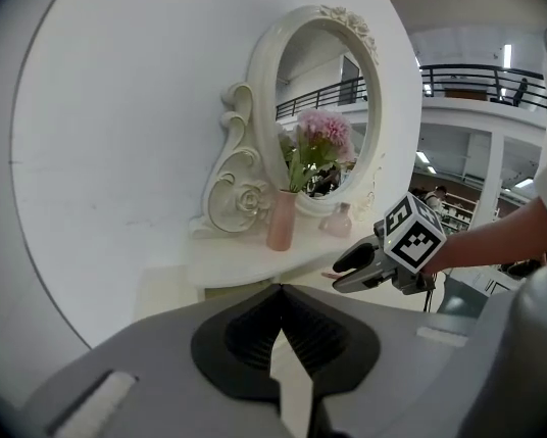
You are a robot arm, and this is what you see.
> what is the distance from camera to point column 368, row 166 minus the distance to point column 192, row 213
Around 18.4 centimeters
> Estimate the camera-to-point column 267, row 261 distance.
Around 29.6 centimeters
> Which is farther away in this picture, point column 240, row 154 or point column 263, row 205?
Point column 263, row 205
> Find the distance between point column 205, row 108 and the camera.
Around 25.8 centimeters
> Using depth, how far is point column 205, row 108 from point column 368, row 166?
Around 56.2 centimeters
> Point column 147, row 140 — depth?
Around 23.1 centimeters
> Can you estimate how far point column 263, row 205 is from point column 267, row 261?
Around 13.0 centimeters
